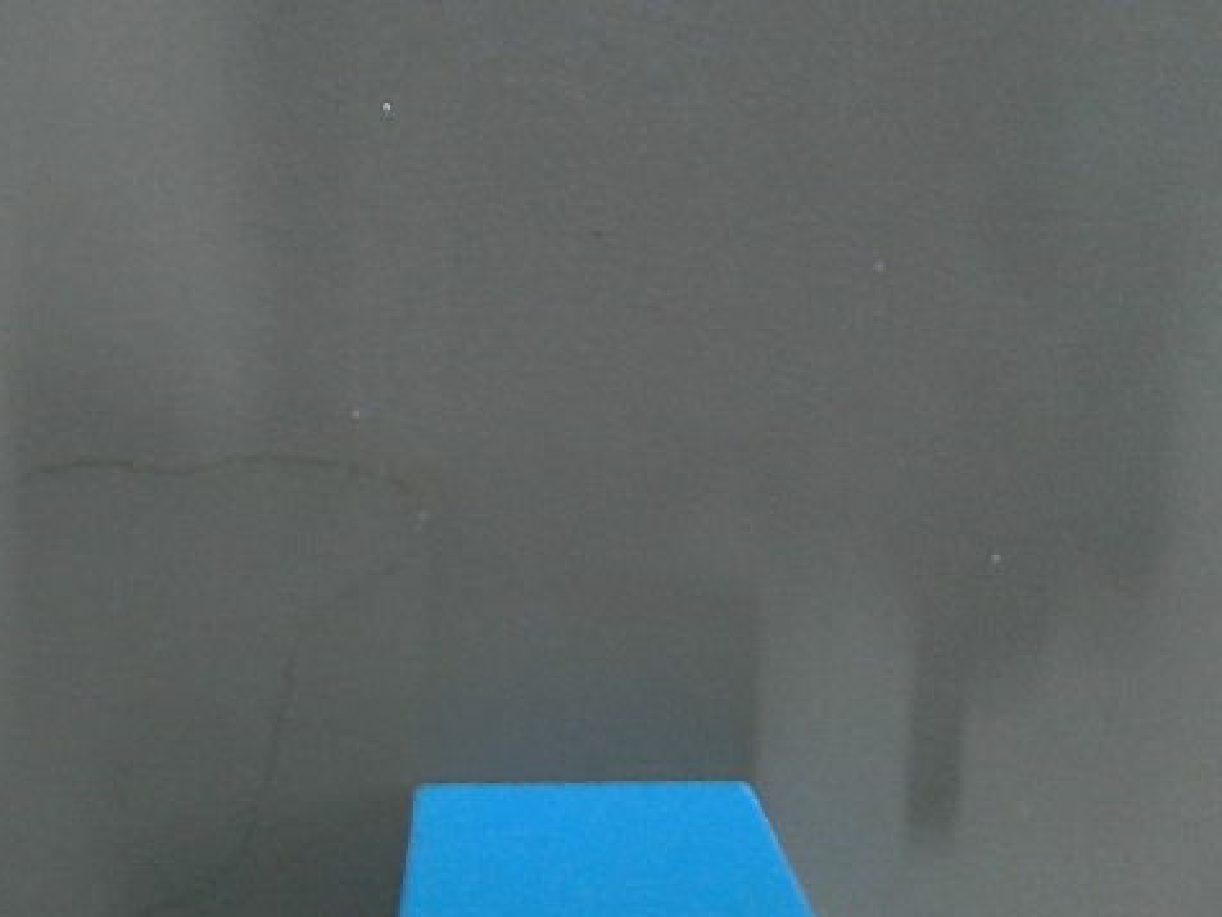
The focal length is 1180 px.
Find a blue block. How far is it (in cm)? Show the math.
Position in the image: (550, 892)
Endpoints: (404, 895), (802, 895)
Size in the image = 802 - 404 = 398 px
Real size ≈ 4.7 cm
Depth = focal length · real size / size in the image = 1180 · 4.7 / 398 = 13.9 cm
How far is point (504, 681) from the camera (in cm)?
17.0
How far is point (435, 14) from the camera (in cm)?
15.6
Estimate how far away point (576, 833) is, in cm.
15.6
